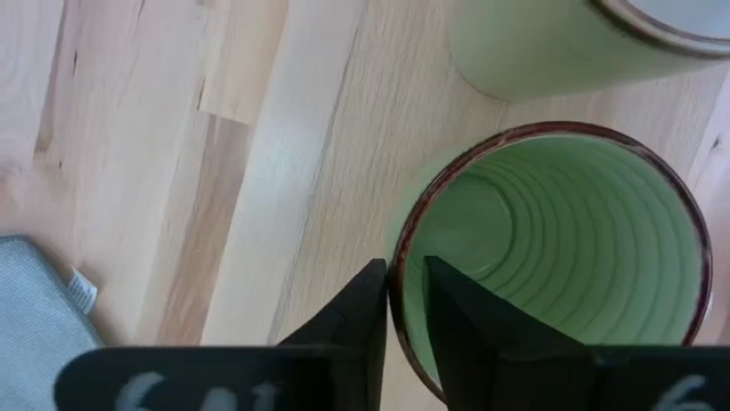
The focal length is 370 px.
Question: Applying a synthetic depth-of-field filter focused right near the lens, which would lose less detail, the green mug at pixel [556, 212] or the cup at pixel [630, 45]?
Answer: The cup.

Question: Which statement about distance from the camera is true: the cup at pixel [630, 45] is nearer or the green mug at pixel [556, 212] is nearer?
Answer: The cup is nearer.

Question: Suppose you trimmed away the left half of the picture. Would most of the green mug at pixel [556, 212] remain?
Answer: Yes.

